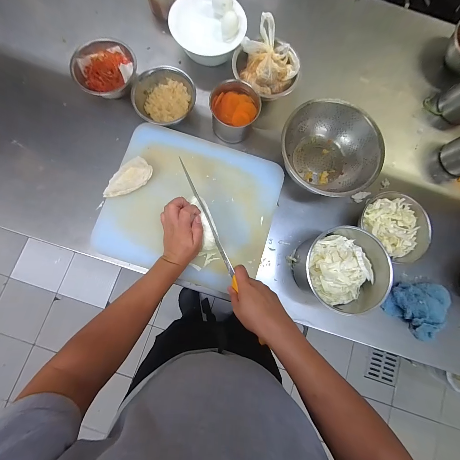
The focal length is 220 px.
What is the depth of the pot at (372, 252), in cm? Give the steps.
Opposite edges: (291, 269), (393, 269)
True size ≈ 23.0 cm
Size in the image = 393 − 291 = 102 px
Depth = focal length × true size / size in the image = 220 × 23.0 / 102 = 49.6 cm
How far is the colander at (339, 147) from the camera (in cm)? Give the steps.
Opposite edges: (281, 146), (384, 146)
True size ≈ 25.2 cm
Size in the image = 384 − 281 = 103 px
Depth = focal length × true size / size in the image = 220 × 25.2 / 103 = 53.8 cm
